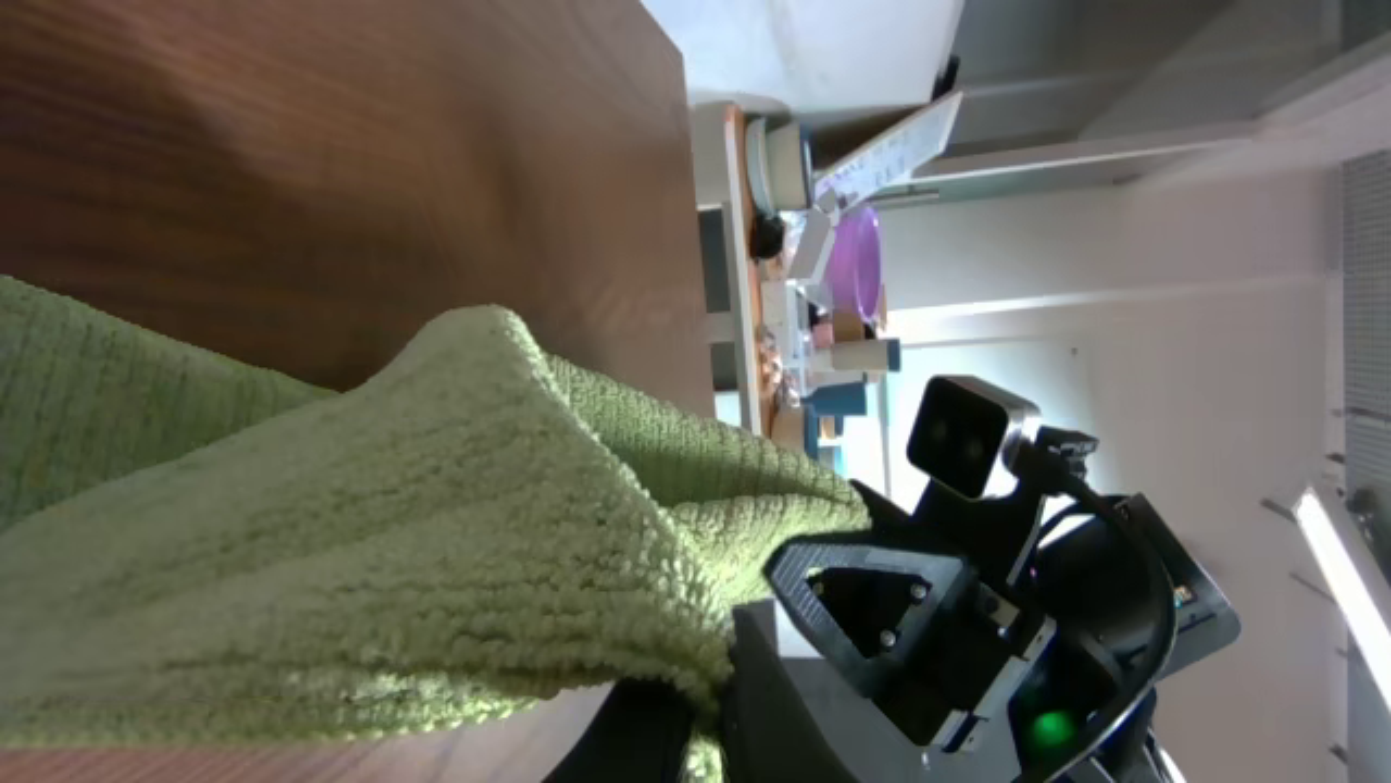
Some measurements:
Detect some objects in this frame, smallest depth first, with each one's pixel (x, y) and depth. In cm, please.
wooden shelf: [718, 146], 124.7 cm
purple plastic basket: [853, 268], 179.7 cm

